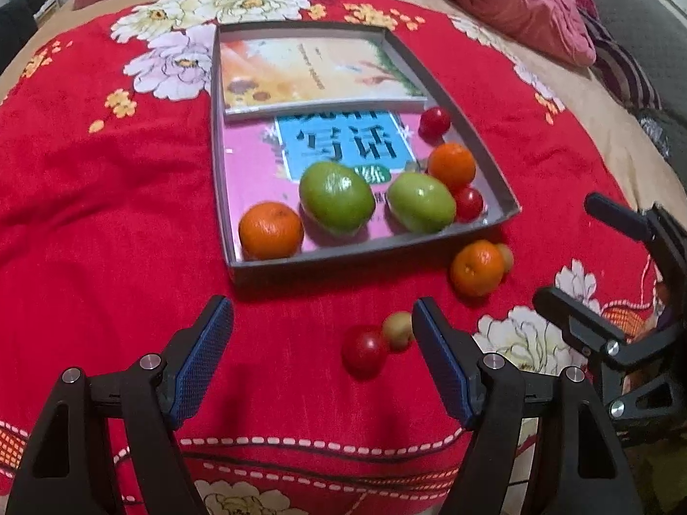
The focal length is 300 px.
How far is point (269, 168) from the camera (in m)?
0.224
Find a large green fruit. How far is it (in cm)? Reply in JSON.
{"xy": [335, 196], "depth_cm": 18.0}
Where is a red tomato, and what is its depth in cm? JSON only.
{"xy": [365, 348], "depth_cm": 15.9}
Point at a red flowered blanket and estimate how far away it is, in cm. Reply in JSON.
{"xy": [83, 249], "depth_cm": 16.8}
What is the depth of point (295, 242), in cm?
17.3
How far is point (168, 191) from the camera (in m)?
0.204
